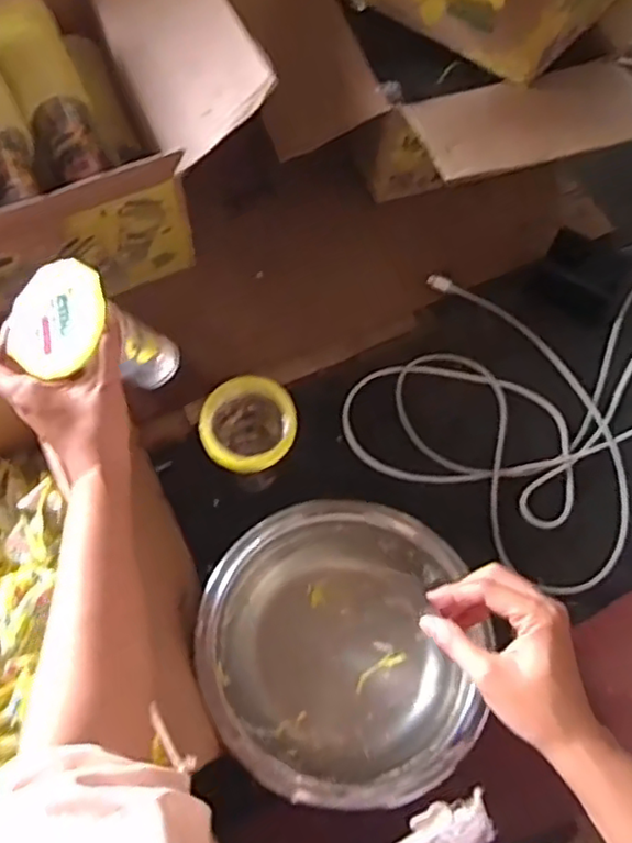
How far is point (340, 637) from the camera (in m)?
0.545
